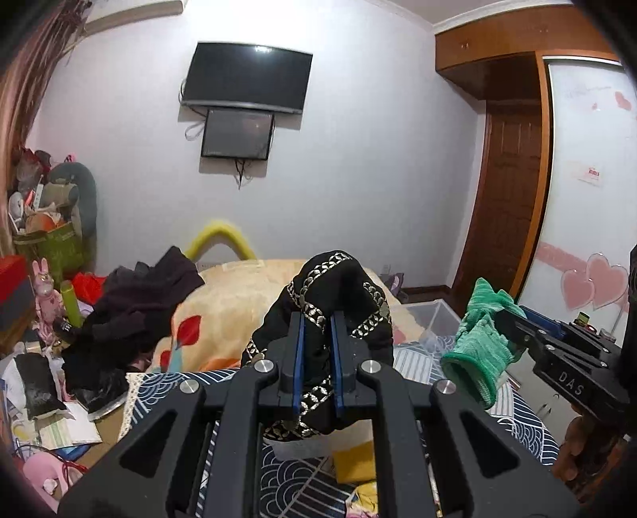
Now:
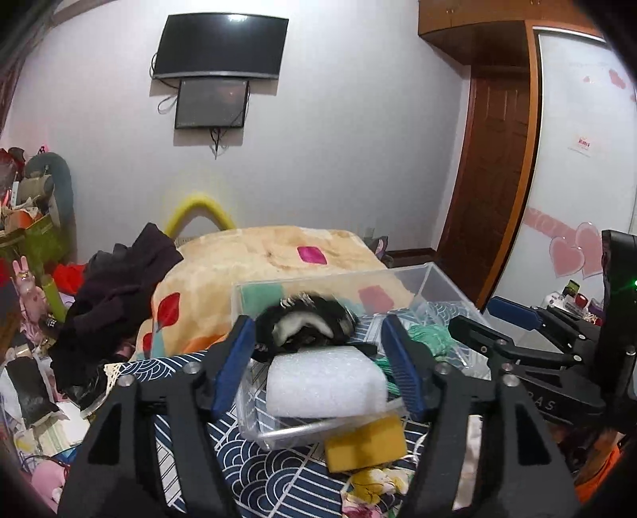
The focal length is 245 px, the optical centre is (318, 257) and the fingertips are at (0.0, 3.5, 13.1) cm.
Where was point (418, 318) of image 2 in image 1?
[427, 350]
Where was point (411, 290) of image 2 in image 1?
[421, 325]
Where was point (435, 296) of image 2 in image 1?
[444, 331]
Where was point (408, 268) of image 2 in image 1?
[419, 304]
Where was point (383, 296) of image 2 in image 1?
[396, 329]
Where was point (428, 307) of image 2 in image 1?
[437, 340]
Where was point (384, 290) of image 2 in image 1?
[397, 324]
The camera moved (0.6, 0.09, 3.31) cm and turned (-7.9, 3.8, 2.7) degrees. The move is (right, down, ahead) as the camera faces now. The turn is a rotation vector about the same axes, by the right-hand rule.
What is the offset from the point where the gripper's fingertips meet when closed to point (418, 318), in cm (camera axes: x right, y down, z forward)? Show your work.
In image 1: (427, 350)
Lens distortion: too large to triangulate
Depth ~ 32.1 cm
Right of the camera ~ 14.1 cm
Down from the camera ~ 8.6 cm
Offset = (right, down, depth) - fingertips = (14.1, 8.6, 32.1) - (0.0, 3.5, 13.1) = (14.1, 5.1, 19.0) cm
Would closing now pinch that exact spot? no
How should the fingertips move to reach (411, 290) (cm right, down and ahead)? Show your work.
In image 1: (421, 325)
Lens distortion: small
Corrected for the turn = (421, 325) rotated by (7.9, -3.8, -2.7) degrees = (402, 284)
Disparity in x = 402 - 411 = -9 px, too small to triangulate
Depth ~ 32.2 cm
Right of the camera ~ 12.8 cm
Down from the camera ~ 4.6 cm
Offset = (right, down, depth) - fingertips = (12.8, 4.6, 32.2) - (0.0, 3.5, 13.1) = (12.8, 1.1, 19.1) cm
Would closing now pinch that exact spot? no
